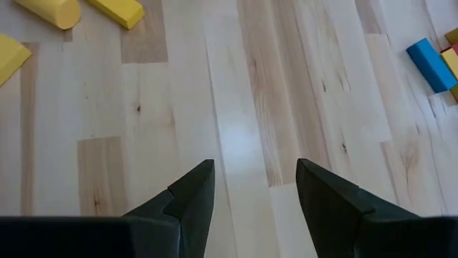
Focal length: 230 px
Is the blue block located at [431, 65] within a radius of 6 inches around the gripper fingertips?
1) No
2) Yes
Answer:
1
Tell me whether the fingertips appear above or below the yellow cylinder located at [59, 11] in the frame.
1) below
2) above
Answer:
1
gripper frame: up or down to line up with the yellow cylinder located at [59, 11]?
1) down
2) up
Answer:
2
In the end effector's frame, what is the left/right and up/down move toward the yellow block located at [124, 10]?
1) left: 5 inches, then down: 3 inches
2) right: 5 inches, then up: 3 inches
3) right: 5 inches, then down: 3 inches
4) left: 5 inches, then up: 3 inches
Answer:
4
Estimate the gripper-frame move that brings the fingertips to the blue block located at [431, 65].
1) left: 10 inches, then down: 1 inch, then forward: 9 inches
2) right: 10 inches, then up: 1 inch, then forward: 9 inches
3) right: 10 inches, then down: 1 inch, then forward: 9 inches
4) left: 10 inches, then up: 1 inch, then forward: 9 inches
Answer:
2
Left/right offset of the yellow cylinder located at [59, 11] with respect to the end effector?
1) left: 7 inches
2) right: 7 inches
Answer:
1
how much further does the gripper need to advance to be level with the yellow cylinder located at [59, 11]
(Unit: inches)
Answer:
5 inches
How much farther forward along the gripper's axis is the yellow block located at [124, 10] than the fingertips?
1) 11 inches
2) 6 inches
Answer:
2
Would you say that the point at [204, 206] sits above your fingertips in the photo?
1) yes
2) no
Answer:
2
